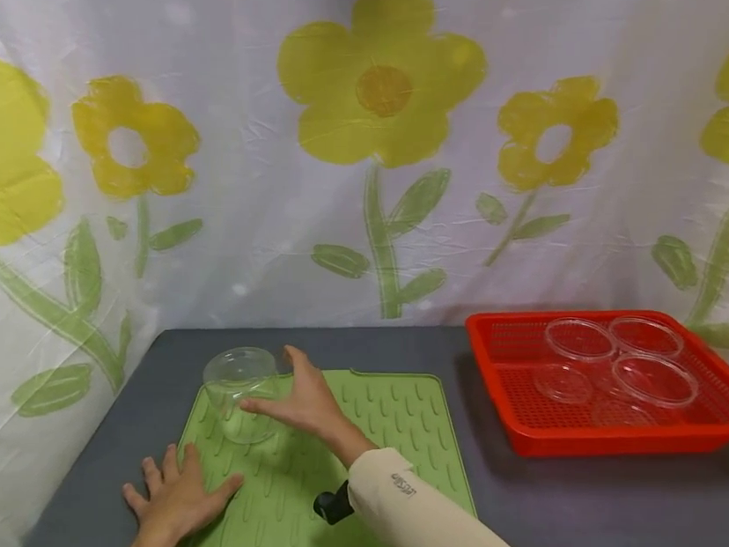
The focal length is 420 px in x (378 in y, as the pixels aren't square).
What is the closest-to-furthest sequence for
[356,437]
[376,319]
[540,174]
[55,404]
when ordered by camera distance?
[356,437] < [55,404] < [540,174] < [376,319]

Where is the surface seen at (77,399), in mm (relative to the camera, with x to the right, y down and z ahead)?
(-377, 183, 545)

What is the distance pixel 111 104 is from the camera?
1.845ft

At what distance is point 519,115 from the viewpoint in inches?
24.59

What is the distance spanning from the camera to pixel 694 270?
741 millimetres

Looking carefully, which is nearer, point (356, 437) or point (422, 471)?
point (356, 437)

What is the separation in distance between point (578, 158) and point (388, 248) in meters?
0.339

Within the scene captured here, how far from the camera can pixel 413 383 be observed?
2.305 feet

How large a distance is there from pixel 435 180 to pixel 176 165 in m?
0.389

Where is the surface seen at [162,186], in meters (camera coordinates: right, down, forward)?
(-0.300, -0.143, 0.635)

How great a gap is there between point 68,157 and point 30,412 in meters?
0.323

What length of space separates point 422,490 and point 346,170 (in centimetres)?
47.8

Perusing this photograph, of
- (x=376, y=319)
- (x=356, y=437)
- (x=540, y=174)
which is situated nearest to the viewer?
(x=356, y=437)

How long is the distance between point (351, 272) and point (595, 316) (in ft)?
1.363

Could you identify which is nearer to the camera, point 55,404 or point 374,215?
point 55,404

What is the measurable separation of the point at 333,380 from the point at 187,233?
0.362 m

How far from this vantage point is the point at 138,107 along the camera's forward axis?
569 millimetres

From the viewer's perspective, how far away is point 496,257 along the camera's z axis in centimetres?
75.8

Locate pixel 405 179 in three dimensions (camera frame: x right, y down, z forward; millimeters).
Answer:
(64, -161, 664)

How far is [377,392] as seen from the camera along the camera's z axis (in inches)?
27.02

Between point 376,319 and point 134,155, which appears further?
point 376,319

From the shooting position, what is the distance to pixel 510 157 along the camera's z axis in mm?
659

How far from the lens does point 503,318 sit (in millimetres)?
694
